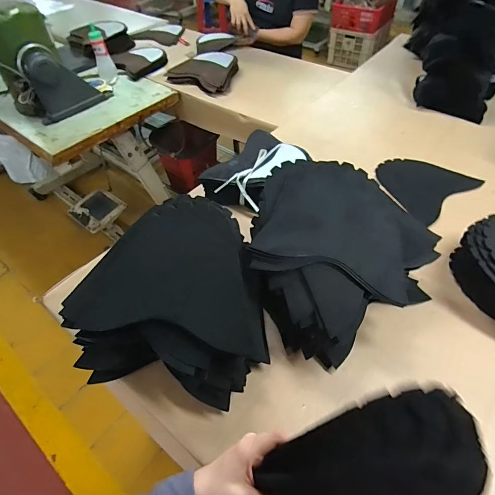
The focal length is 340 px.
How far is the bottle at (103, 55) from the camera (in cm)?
133.0
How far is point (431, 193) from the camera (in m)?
0.869
